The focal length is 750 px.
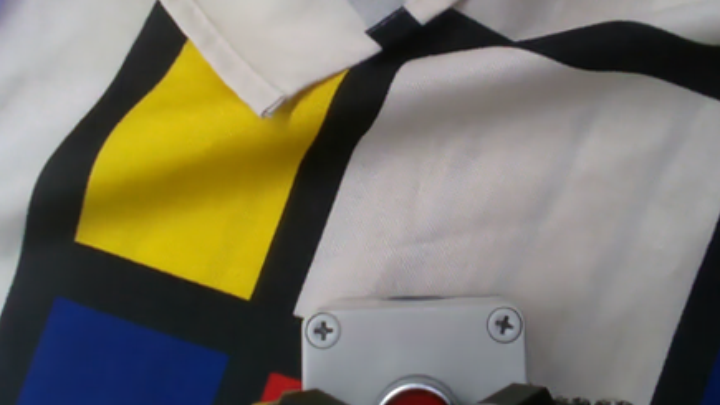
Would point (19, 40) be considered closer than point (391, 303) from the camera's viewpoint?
No

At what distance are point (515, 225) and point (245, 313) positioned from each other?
0.129 m

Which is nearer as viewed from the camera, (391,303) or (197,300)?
(391,303)

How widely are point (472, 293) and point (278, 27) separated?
147 mm

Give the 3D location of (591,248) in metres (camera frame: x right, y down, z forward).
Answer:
(0.106, 0.021, 0.334)

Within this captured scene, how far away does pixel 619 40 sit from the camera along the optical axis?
1.021 ft

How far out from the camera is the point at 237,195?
345 millimetres

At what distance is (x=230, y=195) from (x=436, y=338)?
143 mm

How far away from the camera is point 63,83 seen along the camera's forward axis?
352 millimetres

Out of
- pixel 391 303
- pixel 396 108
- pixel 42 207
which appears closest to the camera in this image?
pixel 391 303

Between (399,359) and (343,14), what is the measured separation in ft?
0.525

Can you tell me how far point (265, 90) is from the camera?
32.3 cm

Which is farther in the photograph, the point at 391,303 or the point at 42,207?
the point at 42,207

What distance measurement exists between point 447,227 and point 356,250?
0.141ft

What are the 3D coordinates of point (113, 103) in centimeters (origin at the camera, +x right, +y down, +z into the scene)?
(-11.0, -4.5, 34.8)

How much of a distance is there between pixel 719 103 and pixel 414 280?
160 mm

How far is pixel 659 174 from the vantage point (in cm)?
33.0

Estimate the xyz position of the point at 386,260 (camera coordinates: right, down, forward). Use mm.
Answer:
(12, 26, 341)

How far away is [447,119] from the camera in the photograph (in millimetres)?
333

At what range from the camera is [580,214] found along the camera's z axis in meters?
0.334

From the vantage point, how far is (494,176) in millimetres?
337

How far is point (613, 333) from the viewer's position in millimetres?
333

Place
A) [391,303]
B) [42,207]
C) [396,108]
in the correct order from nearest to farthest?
[391,303] < [396,108] < [42,207]
